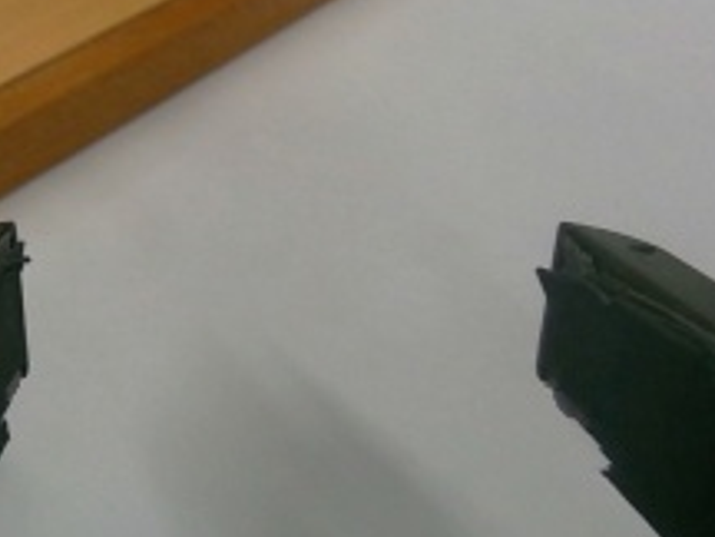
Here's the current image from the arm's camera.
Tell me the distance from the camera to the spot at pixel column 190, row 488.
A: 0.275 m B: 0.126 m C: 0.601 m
B
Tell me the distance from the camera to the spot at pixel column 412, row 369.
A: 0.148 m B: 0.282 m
A
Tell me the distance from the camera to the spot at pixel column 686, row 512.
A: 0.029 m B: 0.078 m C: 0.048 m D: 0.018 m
B
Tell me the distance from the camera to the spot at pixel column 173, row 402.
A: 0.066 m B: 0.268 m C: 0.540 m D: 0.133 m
D
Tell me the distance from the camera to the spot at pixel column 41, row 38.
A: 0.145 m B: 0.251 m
A
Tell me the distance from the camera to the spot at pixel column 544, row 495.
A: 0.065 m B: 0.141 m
B
